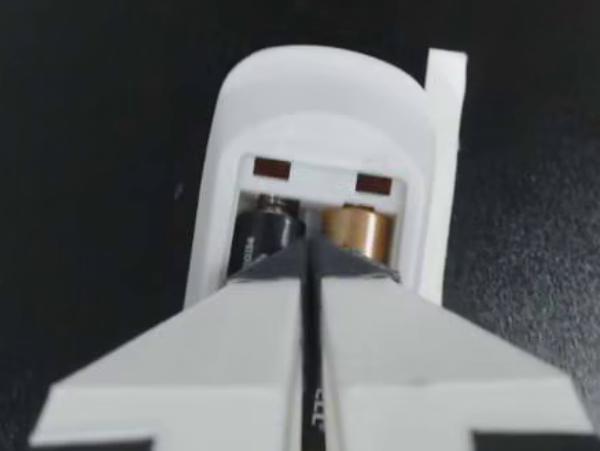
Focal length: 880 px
Quick one: depth of the gold-ended battery at x=353, y=228?
5.7 in.

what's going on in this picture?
a gripper is reaching over a white handheld device with its battery compartment open and batteries inside, on a dark surface.

camera to the spot at x=218, y=267 distance pls
5.8 in.

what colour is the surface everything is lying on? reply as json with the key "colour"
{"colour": "black"}

Tell me: the black battery at x=265, y=228 or the spot at x=466, y=19, which is nearer the camera?
The black battery at x=265, y=228.

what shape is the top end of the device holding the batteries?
it's rounded, like a smooth curved arch.

How much distance separates the camera from the spot at x=518, y=25?
7.7 in.

